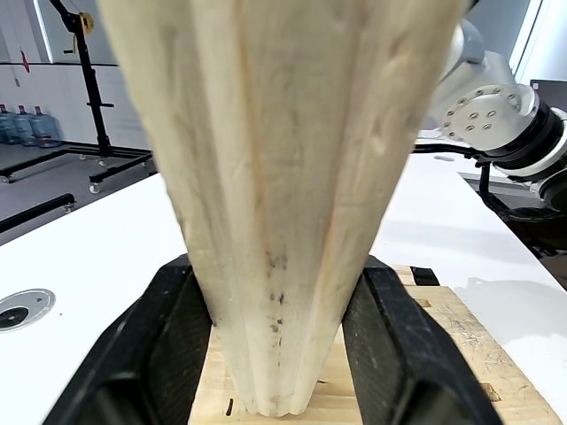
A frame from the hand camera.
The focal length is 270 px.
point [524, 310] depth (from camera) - 29.2 cm
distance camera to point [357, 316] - 7.1 cm
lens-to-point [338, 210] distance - 5.3 cm
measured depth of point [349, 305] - 7.7 cm
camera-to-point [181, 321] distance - 6.2 cm
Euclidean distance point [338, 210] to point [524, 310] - 35.9 cm
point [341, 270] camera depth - 6.2 cm
